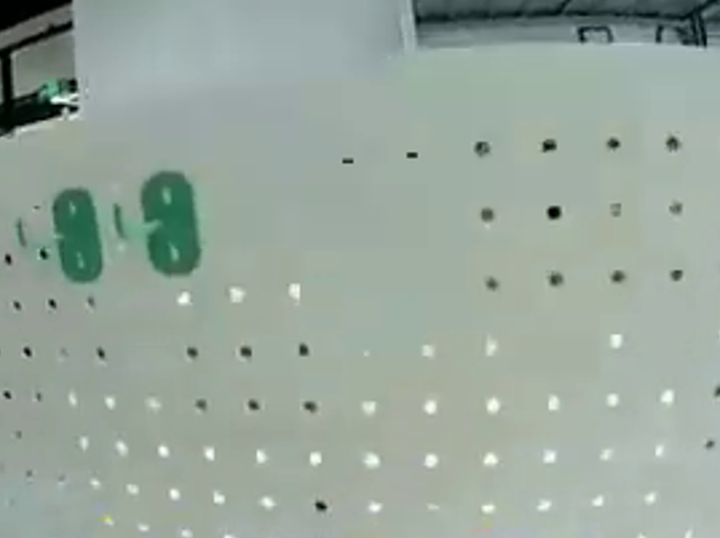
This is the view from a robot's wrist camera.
Depth estimate for the point at (290,62), please.
[A] 5.01 m
[B] 17.57 m
[C] 9.39 m
[D] 2.68 m
Answer: D
Measure the straight-line distance from the point at (327,376) to the pegboard at (365,400).
Answer: 0.02 m.
Depth to the pegboard at (365,400), please.
[A] 0.23 m
[B] 0.44 m
Answer: A
Is the point at (145,9) nearer the camera than the point at (579,453) is?
[A] No
[B] Yes
Answer: A
